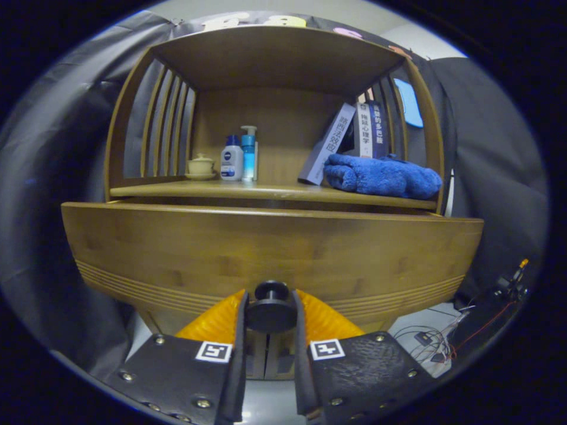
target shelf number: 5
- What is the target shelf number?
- Shelf number 5
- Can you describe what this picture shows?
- A gripper with orange-backed fingers is in front of a wooden cabinet whose shelf holds a small lidded cup, two bottles, some books and a blue towel.
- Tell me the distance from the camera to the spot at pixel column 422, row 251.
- approx. 6.7 inches
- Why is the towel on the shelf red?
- The towel isn't red; it's blue.
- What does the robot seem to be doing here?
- It seems to be opening or closing the drawer by its round black knob.
